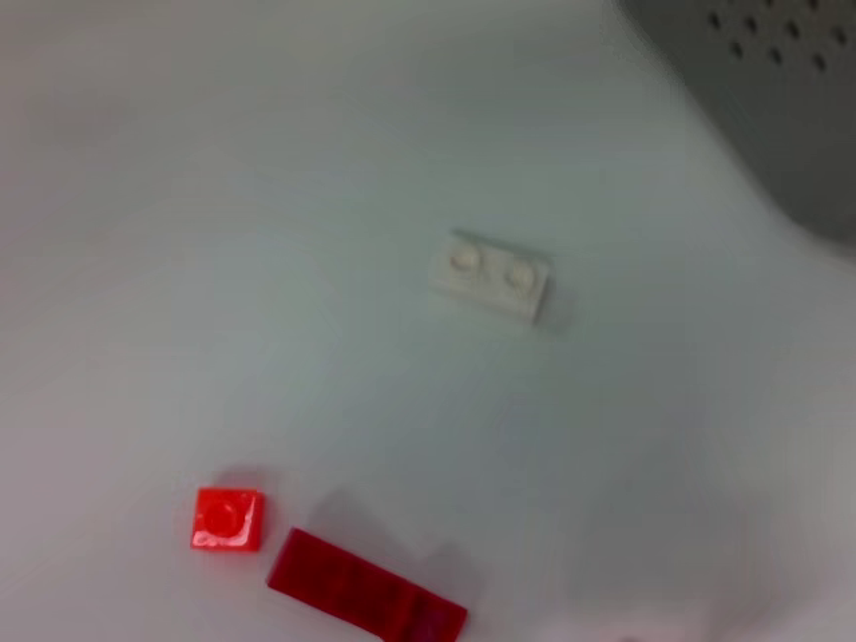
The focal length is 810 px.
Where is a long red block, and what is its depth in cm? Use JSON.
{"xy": [365, 603], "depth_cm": 21.3}
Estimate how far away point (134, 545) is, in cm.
22.4
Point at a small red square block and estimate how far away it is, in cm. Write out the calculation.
Location: (229, 518)
Edges: (194, 517), (262, 521)
Size in pixels = √((262 - 194)² + (521 - 517)²) = 68 px
Real size ≈ 1.8 cm
Distance = focal length × real size / size in pixels = 810 × 1.8 / 68 = 21.4 cm
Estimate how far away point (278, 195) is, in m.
0.253
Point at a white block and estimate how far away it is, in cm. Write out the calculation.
Location: (492, 277)
Edges: (437, 256), (543, 292)
Size in pixels = √((543 - 437)² + (292 - 256)²) = 112 px
Real size ≈ 3.4 cm
Distance = focal length × real size / size in pixels = 810 × 3.4 / 112 = 24.6 cm
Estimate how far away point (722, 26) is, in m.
0.218
